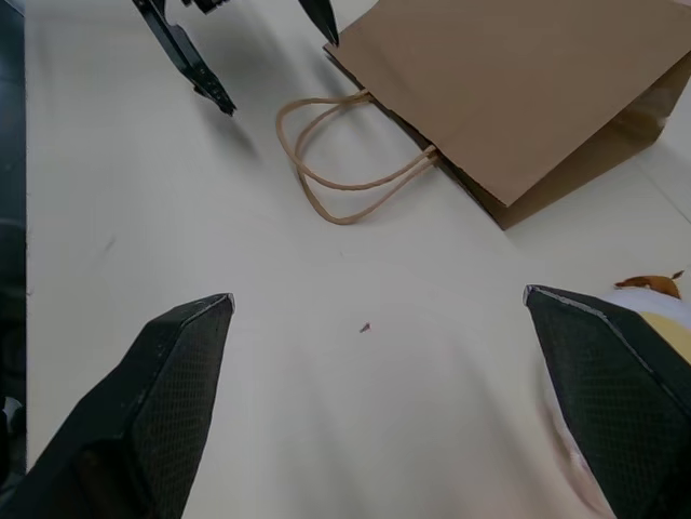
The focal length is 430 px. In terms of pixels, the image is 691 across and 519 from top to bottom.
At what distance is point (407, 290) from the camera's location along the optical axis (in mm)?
230

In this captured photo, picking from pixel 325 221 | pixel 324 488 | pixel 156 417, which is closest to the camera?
pixel 156 417

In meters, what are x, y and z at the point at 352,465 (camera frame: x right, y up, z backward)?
(0.005, -0.088, -0.182)

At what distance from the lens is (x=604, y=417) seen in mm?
73

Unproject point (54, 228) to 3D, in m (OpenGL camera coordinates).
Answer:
(-0.157, 0.017, -0.232)

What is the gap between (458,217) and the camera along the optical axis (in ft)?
0.837

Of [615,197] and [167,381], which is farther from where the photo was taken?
[615,197]

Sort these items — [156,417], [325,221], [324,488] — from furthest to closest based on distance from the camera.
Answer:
1. [325,221]
2. [324,488]
3. [156,417]

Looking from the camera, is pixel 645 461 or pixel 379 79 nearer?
pixel 645 461

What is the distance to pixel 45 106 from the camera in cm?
27.2

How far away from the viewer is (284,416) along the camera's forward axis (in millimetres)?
189

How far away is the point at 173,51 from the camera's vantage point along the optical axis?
22.8cm

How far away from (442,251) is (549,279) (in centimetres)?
6.1

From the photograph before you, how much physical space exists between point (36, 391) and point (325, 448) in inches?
5.31

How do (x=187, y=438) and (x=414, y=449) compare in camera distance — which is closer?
(x=187, y=438)

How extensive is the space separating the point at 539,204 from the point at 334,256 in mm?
131

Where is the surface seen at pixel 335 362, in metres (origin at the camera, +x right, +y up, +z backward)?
(-0.002, -0.050, -0.206)

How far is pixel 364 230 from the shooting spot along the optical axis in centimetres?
24.7

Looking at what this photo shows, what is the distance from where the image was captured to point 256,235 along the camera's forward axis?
240 mm

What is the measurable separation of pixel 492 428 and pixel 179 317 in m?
0.167

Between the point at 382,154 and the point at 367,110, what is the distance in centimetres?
4.2

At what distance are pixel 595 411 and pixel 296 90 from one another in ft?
0.917

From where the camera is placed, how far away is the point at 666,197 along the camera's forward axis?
0.267m
